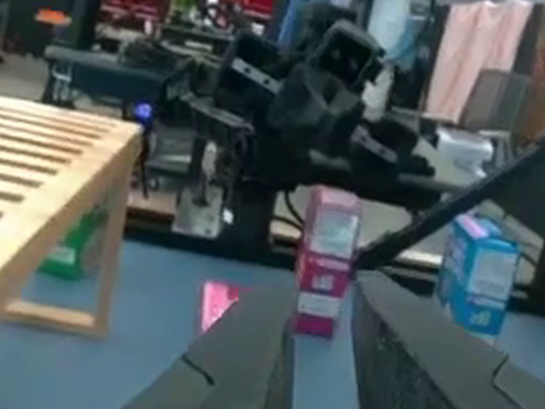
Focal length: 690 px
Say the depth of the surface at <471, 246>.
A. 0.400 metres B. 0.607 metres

B. 0.607 metres

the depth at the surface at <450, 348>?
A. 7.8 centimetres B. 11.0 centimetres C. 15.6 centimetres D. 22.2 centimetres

A. 7.8 centimetres

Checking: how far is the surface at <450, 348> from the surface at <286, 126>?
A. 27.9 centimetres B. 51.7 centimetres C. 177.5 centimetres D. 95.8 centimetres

B. 51.7 centimetres

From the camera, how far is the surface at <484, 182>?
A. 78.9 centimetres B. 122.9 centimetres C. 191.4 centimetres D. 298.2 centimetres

A. 78.9 centimetres

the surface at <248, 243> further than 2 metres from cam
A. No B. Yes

A. No

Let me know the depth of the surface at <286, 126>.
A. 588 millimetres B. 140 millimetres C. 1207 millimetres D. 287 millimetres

A. 588 millimetres

